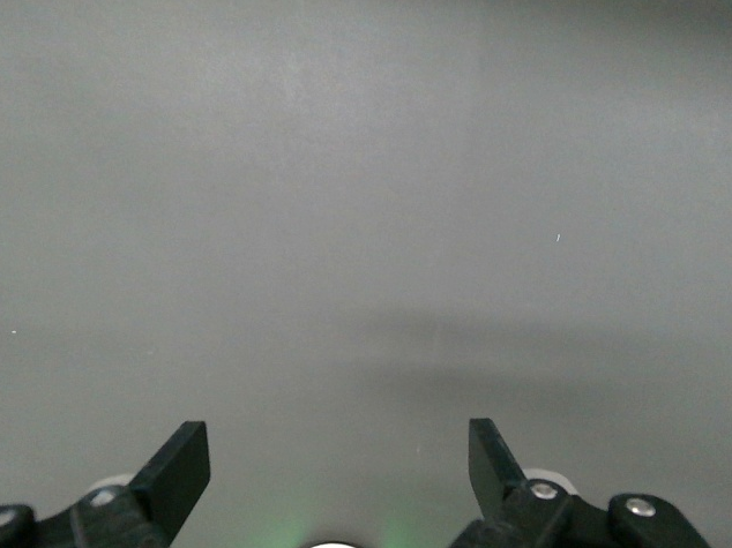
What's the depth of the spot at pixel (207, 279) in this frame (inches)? The depth is 22.8 inches.
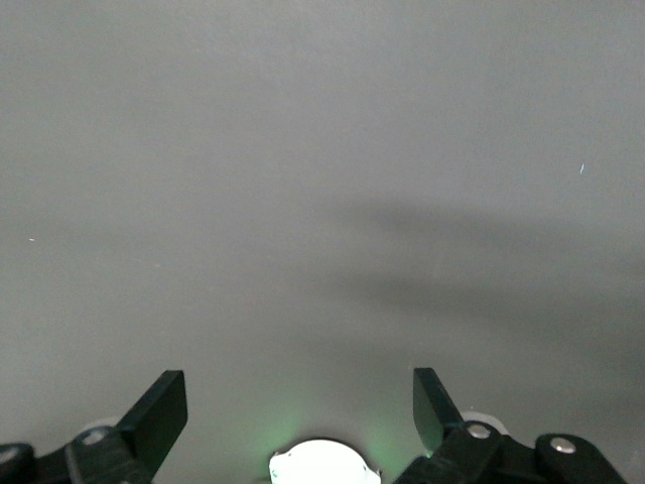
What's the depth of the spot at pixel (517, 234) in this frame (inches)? The depth is 18.8 inches.
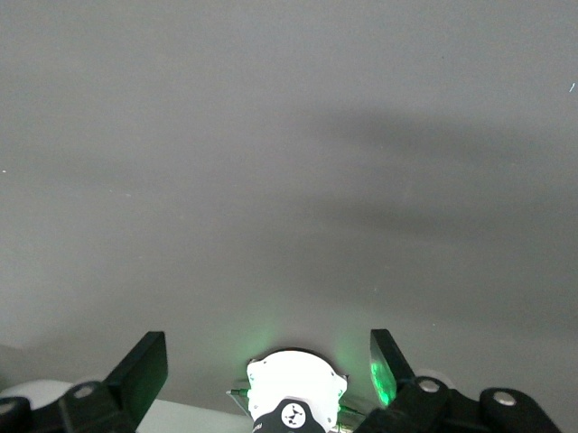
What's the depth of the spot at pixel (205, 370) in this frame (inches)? The depth is 26.9 inches.
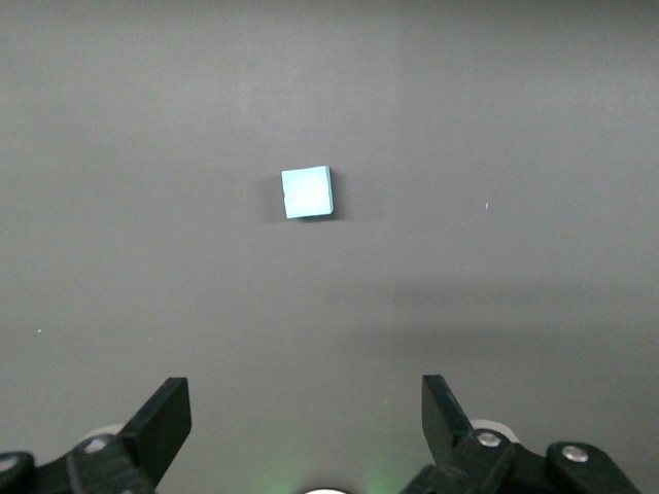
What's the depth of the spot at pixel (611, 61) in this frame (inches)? The depth is 20.5 inches.
